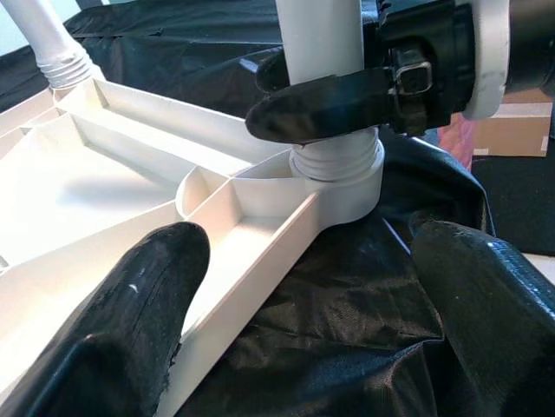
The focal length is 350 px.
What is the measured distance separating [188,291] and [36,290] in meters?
0.13

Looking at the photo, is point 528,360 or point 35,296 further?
point 35,296

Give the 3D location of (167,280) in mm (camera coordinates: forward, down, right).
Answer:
(74, 15, -24)

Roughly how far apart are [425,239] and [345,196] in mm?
88

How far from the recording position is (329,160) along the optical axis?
0.555 feet

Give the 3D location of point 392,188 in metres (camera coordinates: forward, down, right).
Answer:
(0.204, -0.011, 0.064)

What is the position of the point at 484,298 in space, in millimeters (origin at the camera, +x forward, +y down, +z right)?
(70, 18, 41)

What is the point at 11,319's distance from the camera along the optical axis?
0.544 feet

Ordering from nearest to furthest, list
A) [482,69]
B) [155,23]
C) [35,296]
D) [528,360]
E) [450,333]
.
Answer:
1. [528,360]
2. [450,333]
3. [482,69]
4. [35,296]
5. [155,23]

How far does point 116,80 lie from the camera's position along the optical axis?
15.57 inches

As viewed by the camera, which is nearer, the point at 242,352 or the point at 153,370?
the point at 153,370

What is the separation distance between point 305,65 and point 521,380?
127 mm

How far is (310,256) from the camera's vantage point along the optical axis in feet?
0.60

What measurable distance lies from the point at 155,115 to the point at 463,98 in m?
0.23

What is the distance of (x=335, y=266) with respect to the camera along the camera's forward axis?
6.92 inches

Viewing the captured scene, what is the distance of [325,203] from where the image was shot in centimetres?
18.4

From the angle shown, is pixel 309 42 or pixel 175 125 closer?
pixel 309 42

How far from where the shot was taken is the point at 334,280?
0.558 ft

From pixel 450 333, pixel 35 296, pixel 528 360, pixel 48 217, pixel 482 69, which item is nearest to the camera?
pixel 528 360

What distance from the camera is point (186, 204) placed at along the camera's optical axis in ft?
0.62

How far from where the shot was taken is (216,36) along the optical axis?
425 mm

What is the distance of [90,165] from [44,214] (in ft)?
0.17
